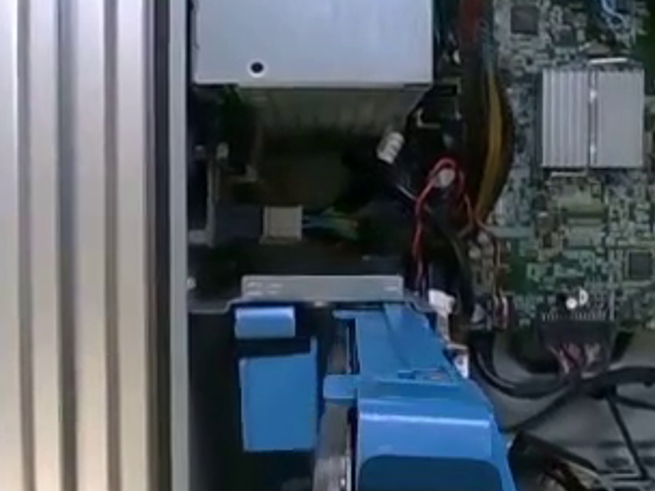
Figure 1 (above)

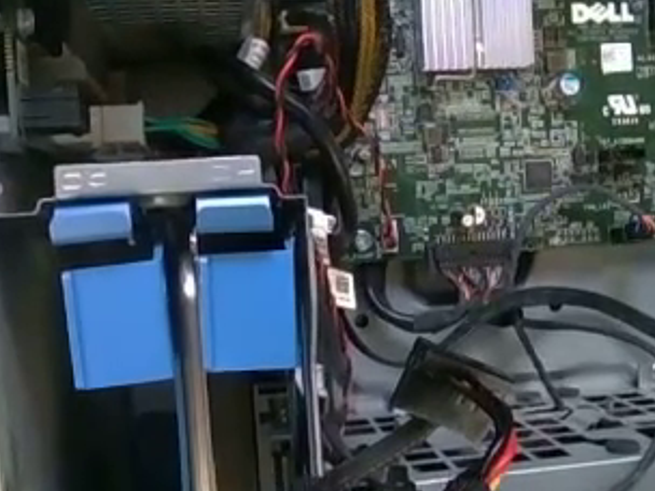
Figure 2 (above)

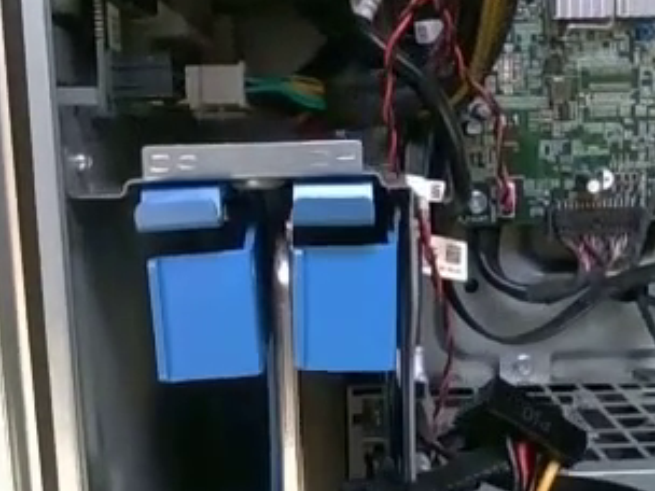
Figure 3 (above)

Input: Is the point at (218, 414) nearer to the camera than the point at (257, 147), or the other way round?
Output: point at (257, 147)
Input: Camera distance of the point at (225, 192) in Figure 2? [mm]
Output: 189
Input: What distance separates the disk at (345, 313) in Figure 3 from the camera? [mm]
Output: 175
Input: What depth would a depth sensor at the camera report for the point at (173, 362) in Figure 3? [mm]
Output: 176
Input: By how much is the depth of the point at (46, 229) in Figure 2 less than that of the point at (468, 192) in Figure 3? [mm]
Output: 107
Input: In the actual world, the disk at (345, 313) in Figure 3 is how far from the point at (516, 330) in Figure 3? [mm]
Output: 166
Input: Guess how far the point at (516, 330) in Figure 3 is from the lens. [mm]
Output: 325
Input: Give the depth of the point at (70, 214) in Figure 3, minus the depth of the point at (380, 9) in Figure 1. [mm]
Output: -58
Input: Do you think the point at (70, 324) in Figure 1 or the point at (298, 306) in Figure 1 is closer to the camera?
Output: point at (298, 306) in Figure 1
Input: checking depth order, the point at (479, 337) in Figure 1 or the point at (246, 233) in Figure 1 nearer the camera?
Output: point at (246, 233) in Figure 1
